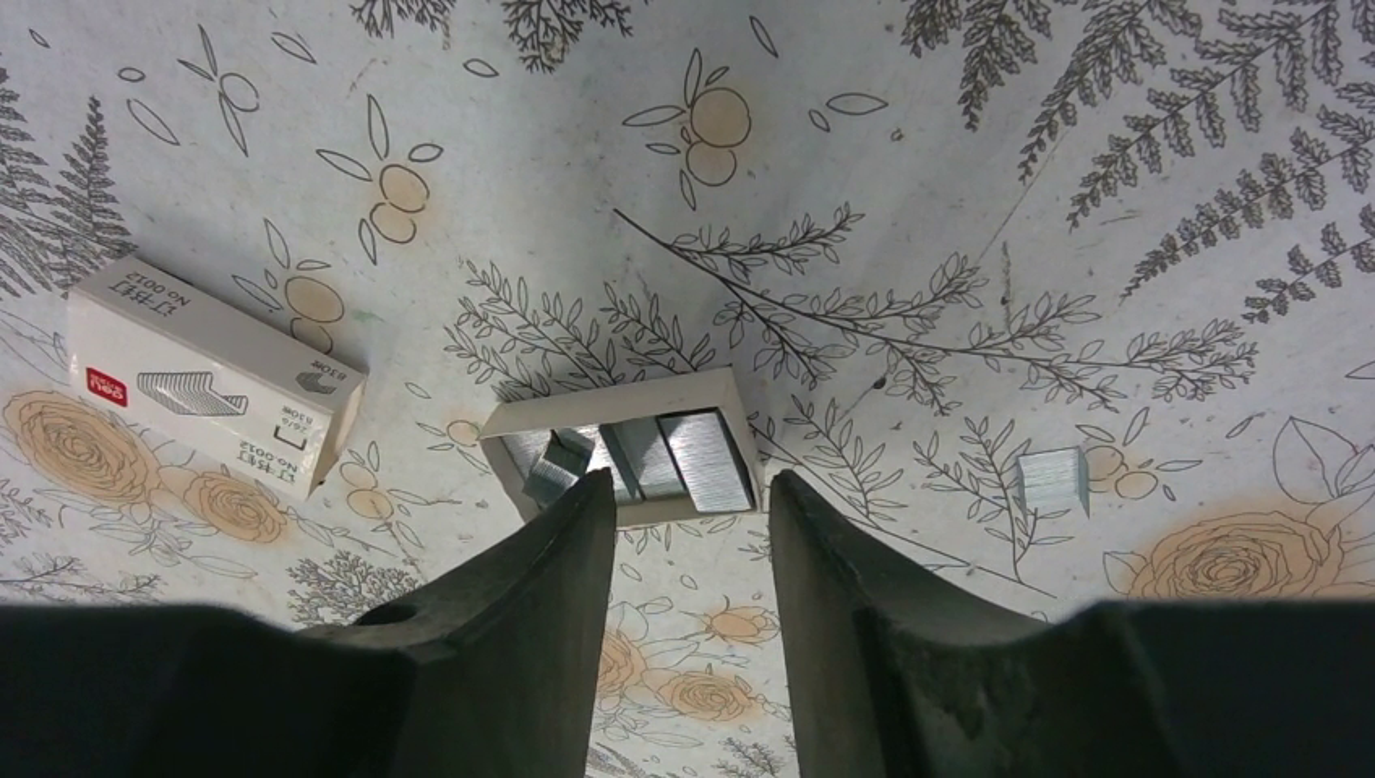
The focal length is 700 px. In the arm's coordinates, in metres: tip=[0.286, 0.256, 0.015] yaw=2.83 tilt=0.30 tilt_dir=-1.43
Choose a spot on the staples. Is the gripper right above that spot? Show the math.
Staples: pixel (1051, 478)
Where the gripper would land: (690, 483)
Offset right in the picture ≈ 0.077 m
Offset up in the picture ≈ -0.001 m
Picture right, in the arm's axes = (cos(yaw), sin(yaw)) = (cos(2.83), sin(2.83)) = (-0.952, 0.307)
Picture up, in the arm's axes = (-sin(yaw), cos(yaw)) = (-0.307, -0.952)
Move = offset right * picture right + offset up * picture up = 0.077 * (-0.952, 0.307) + (-0.001) * (-0.307, -0.952) = (-0.073, 0.025) m
New position = tip + move = (0.286, 0.256) + (-0.073, 0.025) = (0.213, 0.281) m
Distance to move = sqrt((-0.073)^2 + 0.025^2) = 0.077 m
Lined up (within 0.02 m)? 0.077 >= 0.02, so no
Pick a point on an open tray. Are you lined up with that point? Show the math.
Open tray: pixel (625, 462)
Where the gripper would land: (690, 483)
Offset right in the picture ≈ -0.015 m
Offset up in the picture ≈ 0.003 m
Picture right, in the arm's axes = (cos(yaw), sin(yaw)) = (cos(2.83), sin(2.83)) = (-0.952, 0.307)
Picture up, in the arm's axes = (-sin(yaw), cos(yaw)) = (-0.307, -0.952)
Move = offset right * picture right + offset up * picture up = -0.015 * (-0.952, 0.307) + 0.003 * (-0.307, -0.952) = (0.013, -0.007) m
New position = tip + move = (0.286, 0.256) + (0.013, -0.007) = (0.299, 0.249) m
Distance to move = sqrt(0.013^2 + (-0.007)^2) = 0.015 m
Lined up (within 0.02 m)? 0.015 < 0.02, so yes
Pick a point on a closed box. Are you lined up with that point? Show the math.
Closed box: pixel (213, 381)
Where the gripper would land: (690, 483)
Offset right in the picture ≈ -0.098 m
Offset up in the picture ≈ 0.022 m
Picture right, in the arm's axes = (cos(yaw), sin(yaw)) = (cos(2.83), sin(2.83)) = (-0.952, 0.307)
Picture up, in the arm's axes = (-sin(yaw), cos(yaw)) = (-0.307, -0.952)
Move = offset right * picture right + offset up * picture up = -0.098 * (-0.952, 0.307) + 0.022 * (-0.307, -0.952) = (0.087, -0.051) m
New position = tip + move = (0.286, 0.256) + (0.087, -0.051) = (0.373, 0.205) m
Distance to move = sqrt(0.087^2 + (-0.051)^2) = 0.101 m
Lined up (within 0.02 m)? 0.101 >= 0.02, so no
